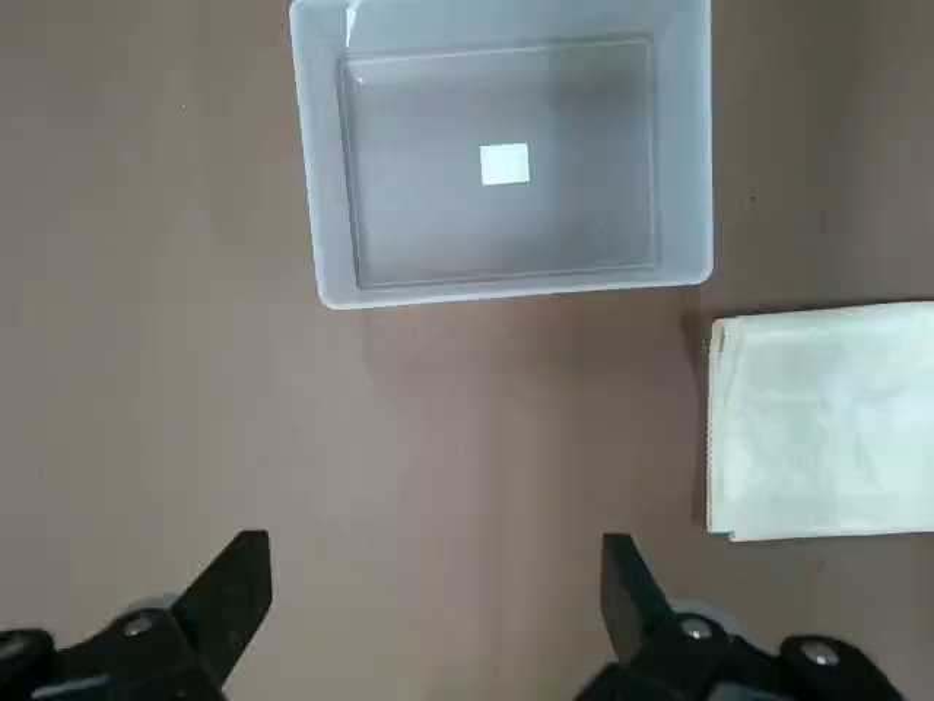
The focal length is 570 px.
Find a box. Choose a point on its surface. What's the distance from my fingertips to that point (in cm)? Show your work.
Where the fingertips would meet: pixel (439, 542), depth ≈ 15.6 cm
Box: pixel (329, 192), depth ≈ 48.8 cm
Forward = object depth − fingertip depth = 48.8 − 15.6 = 33.2 cm
Right of the fingertips ≈ -11.3 cm
Down from the fingertips ≈ -19.4 cm
Distance = √(forward² + right² + down²) = √(33.2² + (-11.3)² + (-19.4)²) = 40.1 cm
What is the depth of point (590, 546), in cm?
60.3
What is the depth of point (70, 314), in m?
0.565
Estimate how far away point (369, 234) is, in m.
0.556
